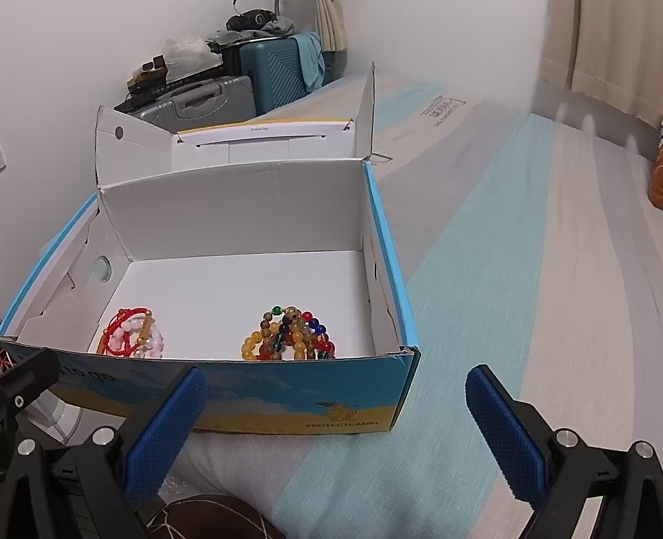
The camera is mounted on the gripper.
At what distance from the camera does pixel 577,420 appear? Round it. ~8 in
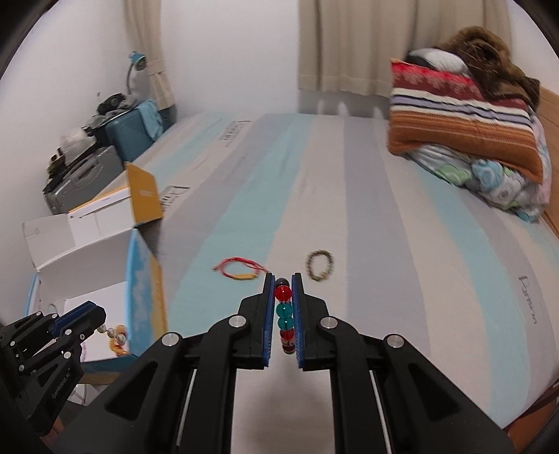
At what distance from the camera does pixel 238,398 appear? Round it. ~9 in
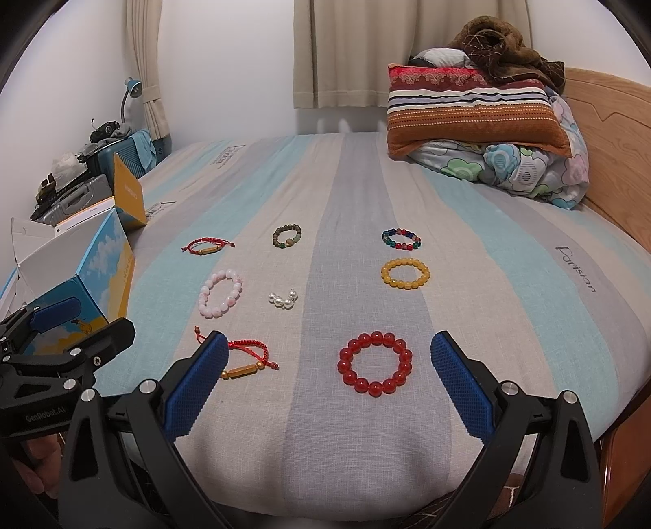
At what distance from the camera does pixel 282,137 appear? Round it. ~46 in
